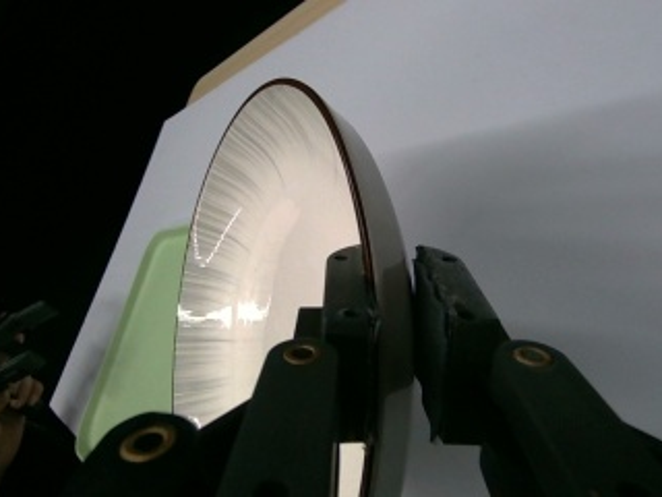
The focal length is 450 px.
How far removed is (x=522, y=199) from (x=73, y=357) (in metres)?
0.72

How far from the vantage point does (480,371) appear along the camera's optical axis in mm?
70

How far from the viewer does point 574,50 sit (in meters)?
0.22

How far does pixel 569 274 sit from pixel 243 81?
0.48m

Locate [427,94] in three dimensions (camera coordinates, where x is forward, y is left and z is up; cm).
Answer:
(28.8, -6.2, 10.0)

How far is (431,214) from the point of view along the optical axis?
25.2 cm

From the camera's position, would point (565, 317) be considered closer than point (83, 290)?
Yes

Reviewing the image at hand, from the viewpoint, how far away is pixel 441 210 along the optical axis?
24.7 centimetres

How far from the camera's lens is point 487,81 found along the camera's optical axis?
0.25 meters

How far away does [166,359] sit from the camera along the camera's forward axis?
17.68 inches

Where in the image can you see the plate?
[269, 239]

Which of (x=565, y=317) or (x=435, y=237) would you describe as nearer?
(x=565, y=317)

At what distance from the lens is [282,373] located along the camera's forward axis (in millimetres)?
64

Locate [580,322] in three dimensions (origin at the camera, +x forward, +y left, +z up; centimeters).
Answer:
(17.4, -9.8, -2.9)

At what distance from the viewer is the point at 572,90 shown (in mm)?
209

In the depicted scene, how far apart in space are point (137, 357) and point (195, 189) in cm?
20.8

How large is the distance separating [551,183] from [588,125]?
0.098 feet

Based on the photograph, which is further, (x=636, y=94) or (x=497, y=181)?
(x=497, y=181)
